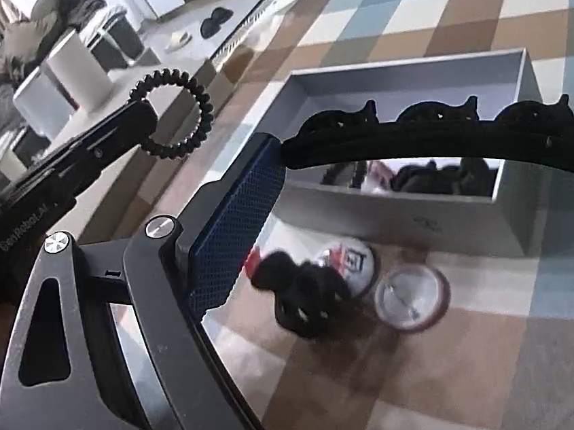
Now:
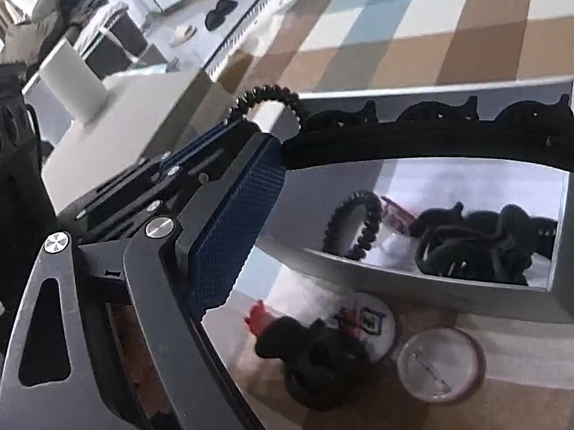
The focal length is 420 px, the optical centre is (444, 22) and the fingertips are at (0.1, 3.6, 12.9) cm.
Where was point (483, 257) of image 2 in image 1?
[446, 187]
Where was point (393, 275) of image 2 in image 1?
[372, 198]
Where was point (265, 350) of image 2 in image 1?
[259, 282]
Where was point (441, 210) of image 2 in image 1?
[417, 166]
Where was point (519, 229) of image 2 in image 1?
[478, 170]
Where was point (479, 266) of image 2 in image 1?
[442, 191]
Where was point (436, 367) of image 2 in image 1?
[408, 298]
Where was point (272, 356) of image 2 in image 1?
[265, 288]
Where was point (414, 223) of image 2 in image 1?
[393, 178]
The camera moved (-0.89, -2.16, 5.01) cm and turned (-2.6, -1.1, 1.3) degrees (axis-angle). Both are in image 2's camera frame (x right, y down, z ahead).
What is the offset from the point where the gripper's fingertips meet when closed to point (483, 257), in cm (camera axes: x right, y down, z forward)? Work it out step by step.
Match in image 1: (446, 187)
Lens distortion: too large to triangulate
Depth by eye ≈ 15.0 cm
Right of the camera ≈ 1.6 cm
Down from the camera ≈ 9.5 cm
Offset = (right, down, depth) - fingertips = (1.6, 9.5, 15.0) - (0.1, 3.6, 12.9) = (1.5, 5.9, 2.1) cm
Between the fingers? no
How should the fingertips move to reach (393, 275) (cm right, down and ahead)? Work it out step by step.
Match in image 1: (372, 198)
Lens distortion: too large to triangulate
Depth by eye ≈ 13.9 cm
Right of the camera ≈ -2.0 cm
Down from the camera ≈ 9.7 cm
Offset = (right, down, depth) - fingertips = (-2.0, 9.7, 13.9) - (0.1, 3.6, 12.9) = (-2.1, 6.1, 1.0) cm
Between the fingers? no
